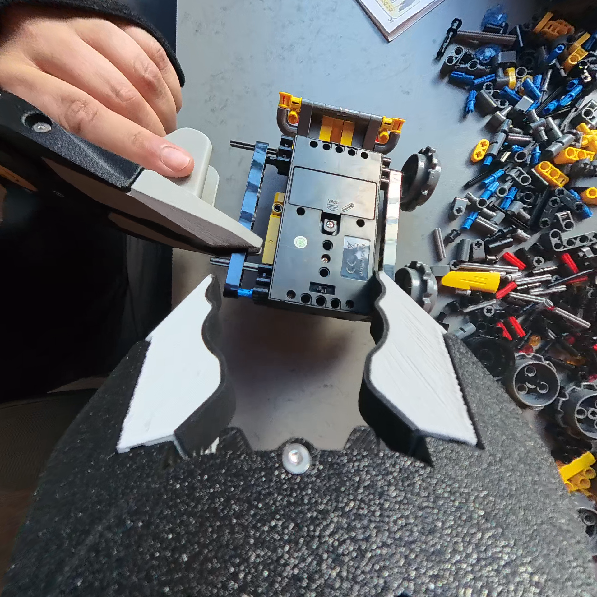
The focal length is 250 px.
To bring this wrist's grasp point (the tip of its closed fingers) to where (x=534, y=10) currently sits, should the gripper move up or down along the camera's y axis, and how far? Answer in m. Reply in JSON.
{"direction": "up", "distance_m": 0.198}

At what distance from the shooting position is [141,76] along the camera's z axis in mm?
131

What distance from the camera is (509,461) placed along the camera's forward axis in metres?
0.055

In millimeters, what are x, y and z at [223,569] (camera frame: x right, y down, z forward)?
(-12, 41, 38)

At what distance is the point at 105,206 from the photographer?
0.455 feet

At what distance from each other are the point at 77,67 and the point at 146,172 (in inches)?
2.36

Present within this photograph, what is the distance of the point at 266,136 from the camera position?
0.207 meters

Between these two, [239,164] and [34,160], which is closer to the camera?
[34,160]

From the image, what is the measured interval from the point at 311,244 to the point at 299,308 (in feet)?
0.119

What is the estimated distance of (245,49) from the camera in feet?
0.686

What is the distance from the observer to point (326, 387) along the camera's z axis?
0.202 meters

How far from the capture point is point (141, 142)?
0.124 m

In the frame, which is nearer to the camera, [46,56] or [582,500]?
[46,56]

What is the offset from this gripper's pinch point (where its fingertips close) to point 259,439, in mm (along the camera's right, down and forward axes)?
(-32, 131, 55)

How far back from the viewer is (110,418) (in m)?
0.062

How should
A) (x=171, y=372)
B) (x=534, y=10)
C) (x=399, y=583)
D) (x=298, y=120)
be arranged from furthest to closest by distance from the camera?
(x=534, y=10)
(x=298, y=120)
(x=171, y=372)
(x=399, y=583)

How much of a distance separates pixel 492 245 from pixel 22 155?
10.80 inches

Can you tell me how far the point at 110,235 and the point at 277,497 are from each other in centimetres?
33.4

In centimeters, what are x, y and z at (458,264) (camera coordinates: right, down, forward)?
(12.0, -2.5, 18.7)

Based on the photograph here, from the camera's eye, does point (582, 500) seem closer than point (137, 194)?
No

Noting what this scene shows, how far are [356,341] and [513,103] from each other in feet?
0.690

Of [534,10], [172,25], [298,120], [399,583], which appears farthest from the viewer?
[172,25]

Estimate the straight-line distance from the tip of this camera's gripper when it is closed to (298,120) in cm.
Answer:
9.8

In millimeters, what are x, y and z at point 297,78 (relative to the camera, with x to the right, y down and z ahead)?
(-1, -179, 205)

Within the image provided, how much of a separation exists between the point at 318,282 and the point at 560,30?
9.94 inches

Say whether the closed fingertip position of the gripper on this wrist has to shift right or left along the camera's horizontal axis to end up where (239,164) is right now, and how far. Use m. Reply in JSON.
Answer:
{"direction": "left", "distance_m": 0.049}

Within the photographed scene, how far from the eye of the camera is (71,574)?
0.124 ft
